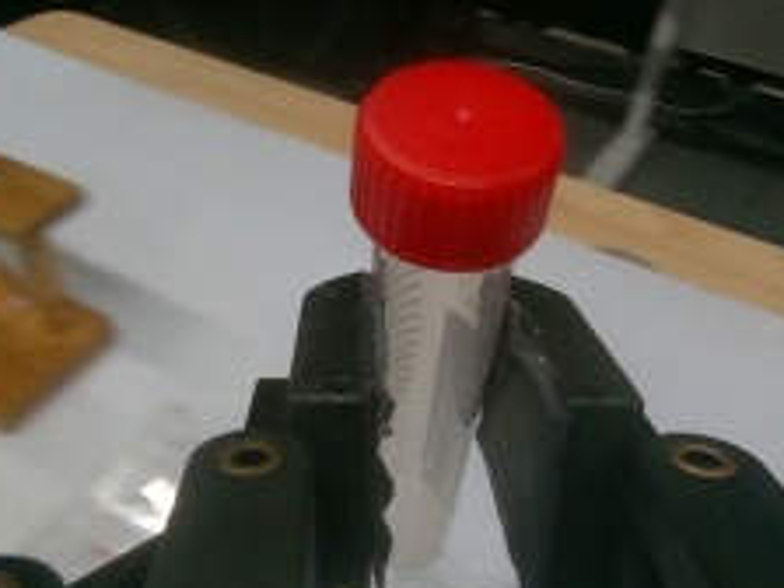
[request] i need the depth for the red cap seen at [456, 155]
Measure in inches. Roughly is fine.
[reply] approx. 2 inches
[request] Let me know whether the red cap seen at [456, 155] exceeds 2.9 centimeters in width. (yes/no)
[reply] no
